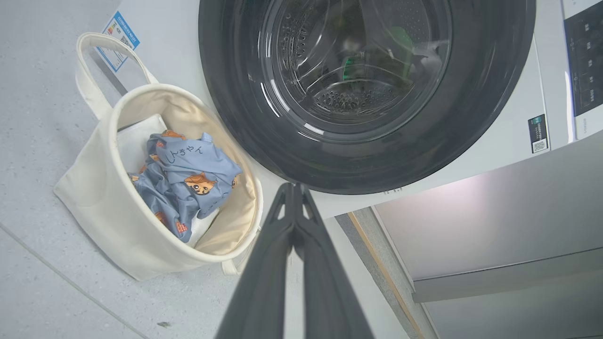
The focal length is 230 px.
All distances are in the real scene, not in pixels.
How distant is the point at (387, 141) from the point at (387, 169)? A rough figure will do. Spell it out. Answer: five centimetres
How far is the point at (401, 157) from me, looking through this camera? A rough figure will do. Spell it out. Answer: forty-two centimetres
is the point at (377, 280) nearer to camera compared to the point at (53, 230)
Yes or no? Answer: no
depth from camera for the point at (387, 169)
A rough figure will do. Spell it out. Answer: forty-three centimetres
